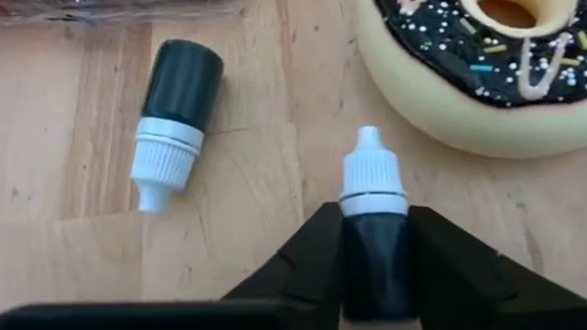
the small bottle width (real) (inches): 0.6
the small bottle distance to camera (inches): 3.5
longest extent of the small bottle (inches): 1.9
